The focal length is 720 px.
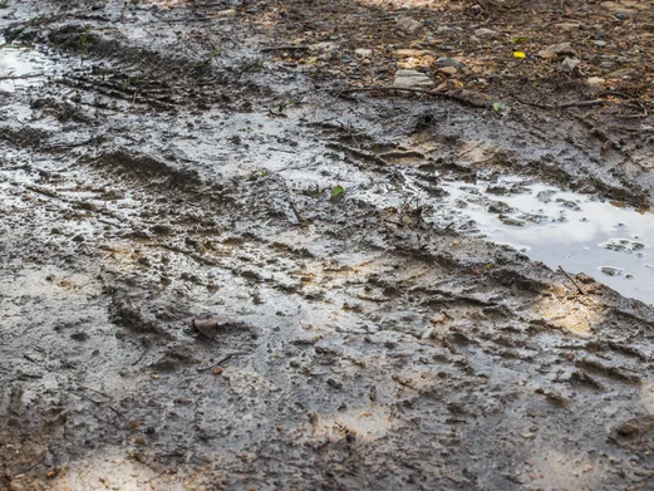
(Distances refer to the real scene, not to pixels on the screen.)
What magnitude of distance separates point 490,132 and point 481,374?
204cm

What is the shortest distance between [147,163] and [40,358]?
5.32ft

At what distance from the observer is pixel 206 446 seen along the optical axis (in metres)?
2.18

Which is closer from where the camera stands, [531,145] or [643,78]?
[531,145]

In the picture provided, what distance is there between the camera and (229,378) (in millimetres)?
2455

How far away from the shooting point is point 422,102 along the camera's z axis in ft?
14.9

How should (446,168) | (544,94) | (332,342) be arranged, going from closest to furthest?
(332,342) < (446,168) < (544,94)

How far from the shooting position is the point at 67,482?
6.66 ft

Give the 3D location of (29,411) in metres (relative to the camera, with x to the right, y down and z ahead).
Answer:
(-0.96, 0.53, 2.29)

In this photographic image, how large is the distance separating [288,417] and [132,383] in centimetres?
56

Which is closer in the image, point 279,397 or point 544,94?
point 279,397

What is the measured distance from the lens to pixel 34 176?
12.9 ft

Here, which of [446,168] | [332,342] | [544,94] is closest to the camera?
[332,342]

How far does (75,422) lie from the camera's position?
2.25m

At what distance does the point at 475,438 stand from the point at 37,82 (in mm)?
4288

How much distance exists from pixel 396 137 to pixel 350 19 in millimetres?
2370

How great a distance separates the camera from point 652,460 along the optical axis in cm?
211

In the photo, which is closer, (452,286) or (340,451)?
(340,451)

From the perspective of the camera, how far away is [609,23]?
575cm

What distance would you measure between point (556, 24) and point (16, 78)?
4191mm

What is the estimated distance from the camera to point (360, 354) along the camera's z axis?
2.58 meters

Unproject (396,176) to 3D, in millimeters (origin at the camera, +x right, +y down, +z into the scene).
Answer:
(363, -363, 3774)

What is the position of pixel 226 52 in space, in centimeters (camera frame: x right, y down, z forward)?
(-76, -146, 541)
